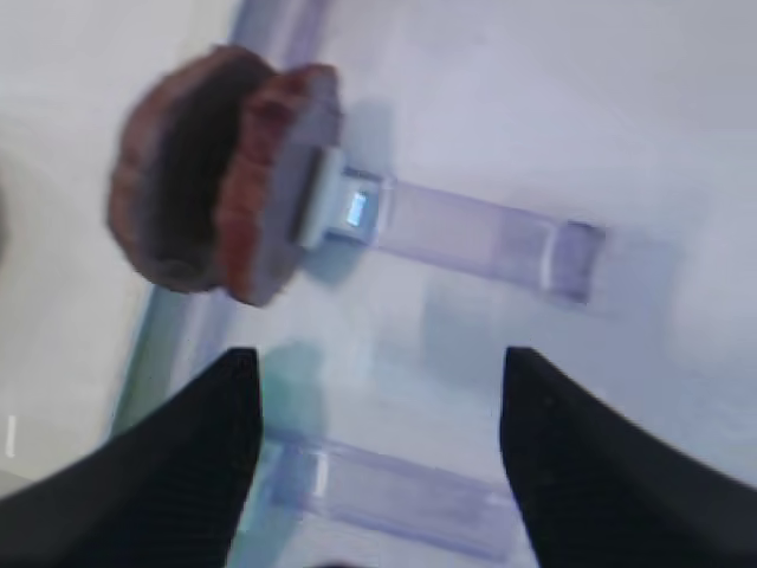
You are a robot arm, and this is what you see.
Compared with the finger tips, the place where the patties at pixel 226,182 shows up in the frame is higher.
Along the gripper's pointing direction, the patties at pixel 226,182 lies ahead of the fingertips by 62 mm.
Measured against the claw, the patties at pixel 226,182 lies left.
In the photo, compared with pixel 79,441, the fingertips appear higher.
